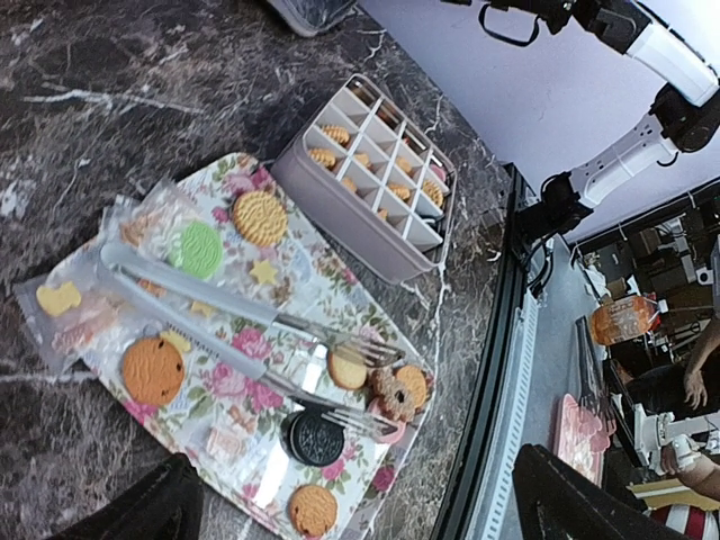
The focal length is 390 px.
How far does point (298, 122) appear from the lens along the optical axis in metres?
0.400

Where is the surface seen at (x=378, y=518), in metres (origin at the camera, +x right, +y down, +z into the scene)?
(0.025, 0.216, 0.291)

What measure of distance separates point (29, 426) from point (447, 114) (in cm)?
74.3

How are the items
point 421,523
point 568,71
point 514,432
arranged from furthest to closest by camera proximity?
point 568,71
point 514,432
point 421,523

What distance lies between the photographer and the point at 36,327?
0.542 ft

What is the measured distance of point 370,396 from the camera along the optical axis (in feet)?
1.085

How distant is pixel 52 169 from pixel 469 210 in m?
0.545

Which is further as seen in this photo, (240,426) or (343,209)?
(343,209)

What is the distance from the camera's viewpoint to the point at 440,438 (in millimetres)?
372

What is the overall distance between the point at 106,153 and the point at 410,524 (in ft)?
1.362

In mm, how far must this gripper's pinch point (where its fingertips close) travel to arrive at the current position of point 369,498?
236

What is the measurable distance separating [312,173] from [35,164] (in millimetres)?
225

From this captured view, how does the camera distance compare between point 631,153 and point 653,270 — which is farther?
point 653,270

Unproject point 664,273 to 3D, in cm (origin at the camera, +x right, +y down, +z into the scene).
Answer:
(363.5, 2.5, 344.7)

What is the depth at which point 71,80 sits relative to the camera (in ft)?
0.785

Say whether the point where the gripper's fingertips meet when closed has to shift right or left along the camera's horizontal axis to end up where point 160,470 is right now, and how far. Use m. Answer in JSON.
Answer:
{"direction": "left", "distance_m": 0.049}

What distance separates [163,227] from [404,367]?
9.75 inches

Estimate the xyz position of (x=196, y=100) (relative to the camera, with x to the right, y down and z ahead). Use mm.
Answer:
(-145, -161, 320)

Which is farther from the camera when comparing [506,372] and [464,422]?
[506,372]

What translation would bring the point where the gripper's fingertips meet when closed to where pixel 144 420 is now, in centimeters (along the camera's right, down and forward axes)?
(-12.7, 3.6, 10.7)

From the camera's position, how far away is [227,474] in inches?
8.98

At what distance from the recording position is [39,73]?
0.721 ft

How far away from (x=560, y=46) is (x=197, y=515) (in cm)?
85.2

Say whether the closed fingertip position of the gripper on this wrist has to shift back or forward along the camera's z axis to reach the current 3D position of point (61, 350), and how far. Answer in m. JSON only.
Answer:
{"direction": "forward", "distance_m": 0.080}

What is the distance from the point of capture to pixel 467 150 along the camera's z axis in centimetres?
66.5

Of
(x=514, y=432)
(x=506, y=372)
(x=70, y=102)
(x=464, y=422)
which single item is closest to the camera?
(x=70, y=102)

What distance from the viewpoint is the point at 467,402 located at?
1.376 ft
